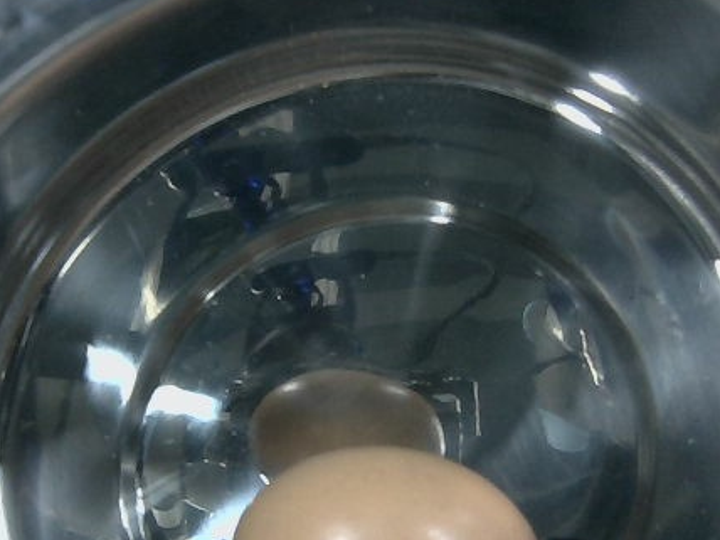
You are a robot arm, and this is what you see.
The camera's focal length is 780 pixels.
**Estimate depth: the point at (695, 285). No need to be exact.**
About 20 centimetres

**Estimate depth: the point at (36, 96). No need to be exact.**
About 15 centimetres

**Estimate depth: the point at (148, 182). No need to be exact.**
About 18 centimetres

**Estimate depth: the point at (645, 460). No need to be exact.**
About 21 centimetres

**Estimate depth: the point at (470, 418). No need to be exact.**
About 20 centimetres

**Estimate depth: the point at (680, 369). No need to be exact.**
About 21 centimetres

